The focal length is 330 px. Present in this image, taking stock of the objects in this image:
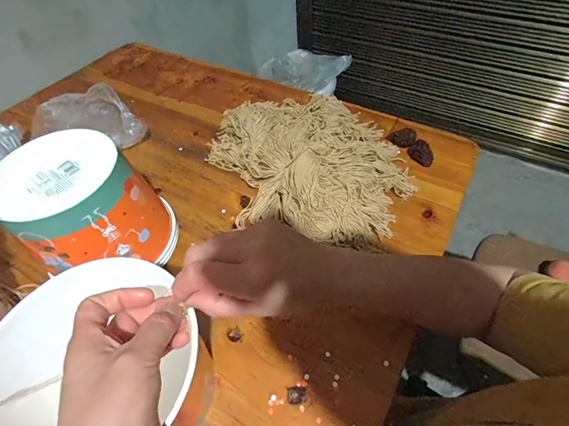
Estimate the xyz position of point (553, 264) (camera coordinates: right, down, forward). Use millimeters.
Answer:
(558, 106, 660)

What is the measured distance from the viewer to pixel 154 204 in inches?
16.20

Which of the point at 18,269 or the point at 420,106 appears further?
the point at 420,106

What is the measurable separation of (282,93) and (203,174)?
0.775ft

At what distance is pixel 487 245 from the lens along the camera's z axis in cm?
74.5

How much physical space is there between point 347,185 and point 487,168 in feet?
3.534

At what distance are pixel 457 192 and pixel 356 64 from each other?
3.721ft

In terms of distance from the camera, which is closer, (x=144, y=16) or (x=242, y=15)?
(x=144, y=16)

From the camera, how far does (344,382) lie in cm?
34.5

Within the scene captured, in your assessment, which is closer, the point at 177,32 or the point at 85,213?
the point at 85,213

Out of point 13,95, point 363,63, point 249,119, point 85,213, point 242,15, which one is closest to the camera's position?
point 85,213

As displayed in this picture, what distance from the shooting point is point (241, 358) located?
0.368m

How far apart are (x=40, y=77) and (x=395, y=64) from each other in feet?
3.894

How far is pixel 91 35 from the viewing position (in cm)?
75.6

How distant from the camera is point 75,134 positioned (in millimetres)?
385

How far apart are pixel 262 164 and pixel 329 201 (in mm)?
121

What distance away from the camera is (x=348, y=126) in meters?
0.550

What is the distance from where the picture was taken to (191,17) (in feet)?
4.256

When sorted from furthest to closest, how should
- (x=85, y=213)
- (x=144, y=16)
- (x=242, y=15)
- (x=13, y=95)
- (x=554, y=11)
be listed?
1. (x=242, y=15)
2. (x=144, y=16)
3. (x=13, y=95)
4. (x=85, y=213)
5. (x=554, y=11)

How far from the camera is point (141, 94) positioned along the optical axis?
67.6 cm

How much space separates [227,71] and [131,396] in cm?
64.7

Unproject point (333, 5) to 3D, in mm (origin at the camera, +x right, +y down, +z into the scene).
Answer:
(192, -808, 1223)

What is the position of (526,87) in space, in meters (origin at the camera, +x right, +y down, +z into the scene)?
(0.253, -0.132, 0.324)
